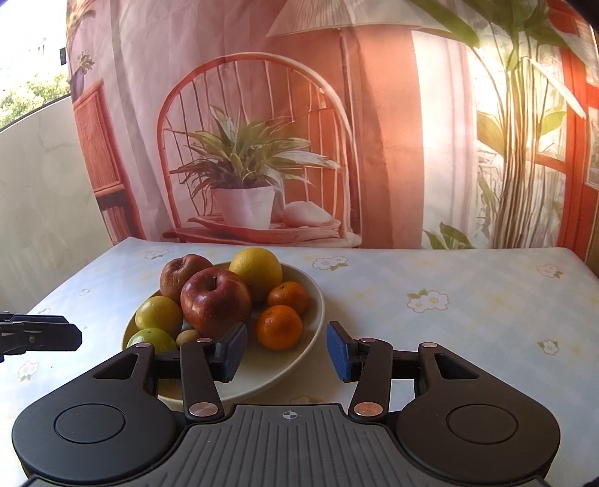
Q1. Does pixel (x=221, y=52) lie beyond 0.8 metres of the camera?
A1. no

